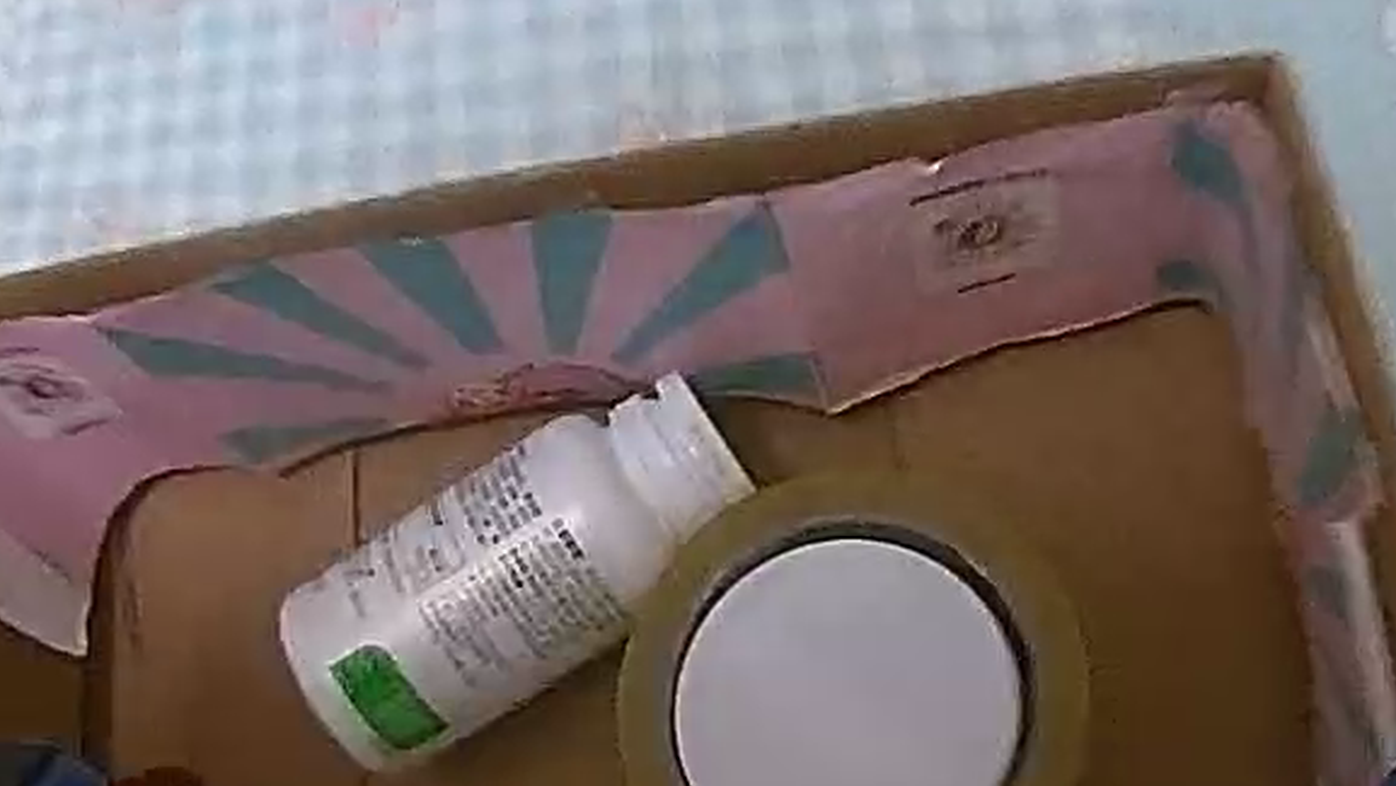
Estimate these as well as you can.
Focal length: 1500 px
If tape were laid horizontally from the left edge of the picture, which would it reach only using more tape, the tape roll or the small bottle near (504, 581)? The tape roll.
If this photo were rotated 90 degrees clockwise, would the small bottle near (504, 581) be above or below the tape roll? Above.
